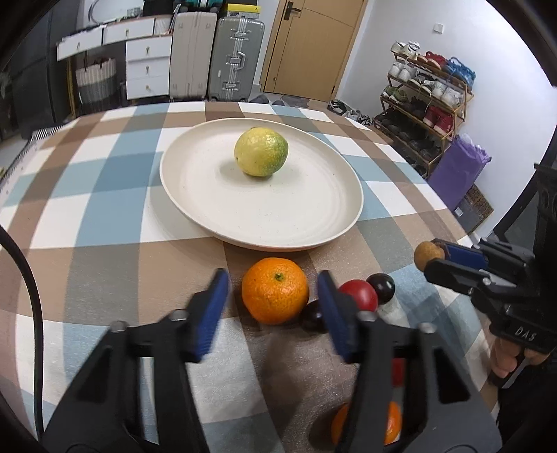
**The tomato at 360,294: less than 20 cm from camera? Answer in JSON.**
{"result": true}

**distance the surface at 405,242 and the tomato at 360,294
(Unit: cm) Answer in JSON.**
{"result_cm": 12.8}

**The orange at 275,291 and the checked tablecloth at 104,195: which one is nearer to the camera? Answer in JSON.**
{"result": "orange"}

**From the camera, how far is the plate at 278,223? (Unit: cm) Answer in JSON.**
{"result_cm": 18.2}

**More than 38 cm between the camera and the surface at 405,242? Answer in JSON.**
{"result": false}

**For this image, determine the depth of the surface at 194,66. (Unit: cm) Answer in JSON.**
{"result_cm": 118.6}

